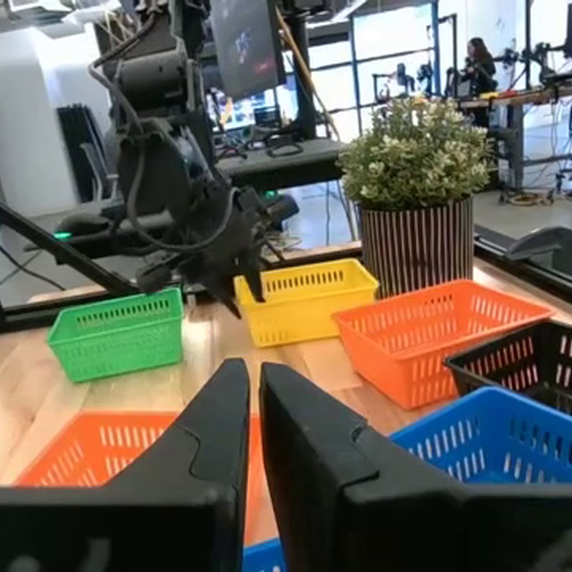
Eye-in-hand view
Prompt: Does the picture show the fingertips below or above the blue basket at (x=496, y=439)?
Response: In the picture, the fingertips are above the blue basket at (x=496, y=439).

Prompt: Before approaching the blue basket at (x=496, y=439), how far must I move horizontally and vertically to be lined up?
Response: Approximately 166 millimeters to the right and 145 millimeters down.

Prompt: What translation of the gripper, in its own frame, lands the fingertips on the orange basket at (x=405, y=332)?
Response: The TCP reaches the orange basket at (x=405, y=332) after a tool-frame translation of 173 millimeters to the right, 157 millimeters down and 355 millimeters forward.

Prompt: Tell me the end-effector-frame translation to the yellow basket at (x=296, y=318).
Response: Measured from the fingertips in the gripper's frame, the yellow basket at (x=296, y=318) lies 75 millimeters to the right, 164 millimeters down and 406 millimeters forward.

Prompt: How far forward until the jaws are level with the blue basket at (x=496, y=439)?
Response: The blue basket at (x=496, y=439) is 173 millimeters ahead.

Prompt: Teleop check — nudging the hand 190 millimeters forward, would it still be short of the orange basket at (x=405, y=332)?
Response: yes

